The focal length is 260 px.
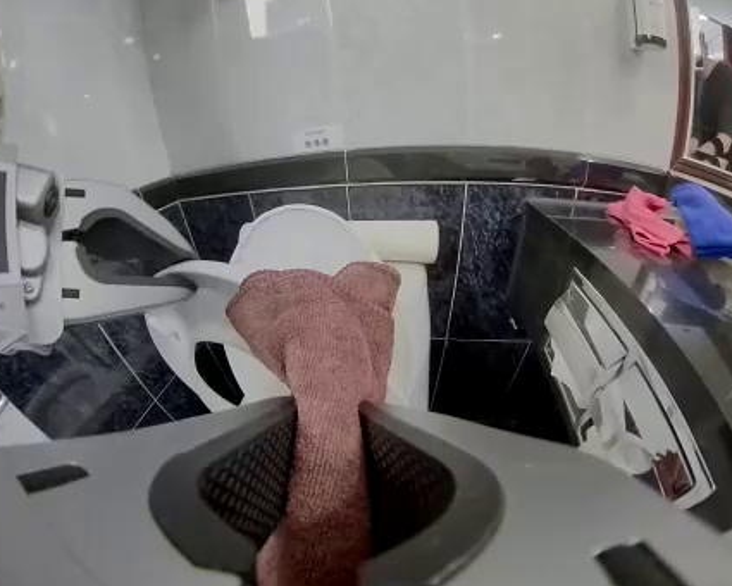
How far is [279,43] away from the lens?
330mm

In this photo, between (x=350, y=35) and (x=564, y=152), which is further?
(x=564, y=152)

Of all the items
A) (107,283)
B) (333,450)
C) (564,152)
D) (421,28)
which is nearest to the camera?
(333,450)

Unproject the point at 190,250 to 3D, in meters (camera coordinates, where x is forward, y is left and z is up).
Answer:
(0.181, 0.142, 0.032)

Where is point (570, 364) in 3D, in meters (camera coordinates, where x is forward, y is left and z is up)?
(0.306, -0.276, -0.100)

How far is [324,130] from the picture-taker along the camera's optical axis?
16.71 inches

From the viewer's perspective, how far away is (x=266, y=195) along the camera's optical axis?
51.8 centimetres

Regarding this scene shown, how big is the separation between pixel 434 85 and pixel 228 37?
409 mm

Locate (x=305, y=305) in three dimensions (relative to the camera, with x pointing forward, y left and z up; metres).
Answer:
(0.112, 0.026, -0.006)

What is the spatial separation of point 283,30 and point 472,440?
0.590 m

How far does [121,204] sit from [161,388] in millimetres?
621

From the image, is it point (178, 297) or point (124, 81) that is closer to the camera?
point (178, 297)

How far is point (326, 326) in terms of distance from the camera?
0.354ft

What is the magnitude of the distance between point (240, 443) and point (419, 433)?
55mm

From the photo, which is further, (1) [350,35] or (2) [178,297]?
(1) [350,35]

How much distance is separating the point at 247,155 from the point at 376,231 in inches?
12.63

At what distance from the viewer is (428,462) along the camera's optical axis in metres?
0.068

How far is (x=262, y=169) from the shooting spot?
48.2 centimetres

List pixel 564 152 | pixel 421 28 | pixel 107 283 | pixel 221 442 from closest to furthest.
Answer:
pixel 221 442, pixel 107 283, pixel 421 28, pixel 564 152

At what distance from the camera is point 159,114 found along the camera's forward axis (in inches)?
16.36

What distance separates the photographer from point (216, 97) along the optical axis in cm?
39.3

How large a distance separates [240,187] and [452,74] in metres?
0.482

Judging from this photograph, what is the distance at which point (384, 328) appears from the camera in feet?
0.419
